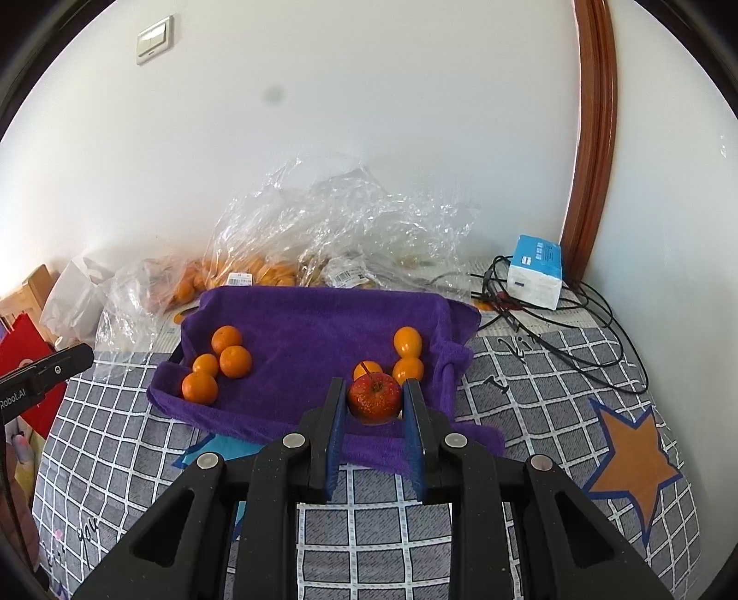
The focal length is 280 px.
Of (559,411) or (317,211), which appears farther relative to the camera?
(317,211)

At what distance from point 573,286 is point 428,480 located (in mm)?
547

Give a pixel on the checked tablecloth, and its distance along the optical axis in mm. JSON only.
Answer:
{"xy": [531, 393], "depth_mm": 274}

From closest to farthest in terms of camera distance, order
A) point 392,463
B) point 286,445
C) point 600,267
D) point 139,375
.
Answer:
point 286,445
point 392,463
point 139,375
point 600,267

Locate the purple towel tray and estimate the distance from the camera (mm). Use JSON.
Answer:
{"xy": [314, 323], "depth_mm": 373}

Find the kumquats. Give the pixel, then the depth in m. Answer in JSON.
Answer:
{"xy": [407, 340], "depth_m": 0.311}

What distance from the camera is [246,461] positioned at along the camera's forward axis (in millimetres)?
69

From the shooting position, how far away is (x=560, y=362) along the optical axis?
309mm

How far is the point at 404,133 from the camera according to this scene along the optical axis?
389 mm

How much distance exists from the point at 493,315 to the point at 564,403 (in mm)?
168

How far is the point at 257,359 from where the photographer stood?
0.326 metres

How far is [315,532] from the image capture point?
182mm

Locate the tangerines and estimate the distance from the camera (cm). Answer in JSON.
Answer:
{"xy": [235, 361], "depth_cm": 29.4}

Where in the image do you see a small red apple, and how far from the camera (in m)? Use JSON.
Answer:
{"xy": [374, 397], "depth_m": 0.110}

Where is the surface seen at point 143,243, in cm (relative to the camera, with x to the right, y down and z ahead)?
(-50.7, -15.6, 45.9)

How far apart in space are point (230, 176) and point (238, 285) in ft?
0.647

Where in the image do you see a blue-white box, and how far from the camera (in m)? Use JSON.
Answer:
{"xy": [535, 271], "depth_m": 0.368}

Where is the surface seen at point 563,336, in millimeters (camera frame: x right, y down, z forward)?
(268, 32, 339)

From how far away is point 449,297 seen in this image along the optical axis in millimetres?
398

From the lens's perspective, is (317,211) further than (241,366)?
Yes

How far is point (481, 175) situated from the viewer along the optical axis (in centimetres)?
43.1

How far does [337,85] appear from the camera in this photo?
333 mm

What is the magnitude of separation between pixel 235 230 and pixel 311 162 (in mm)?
170
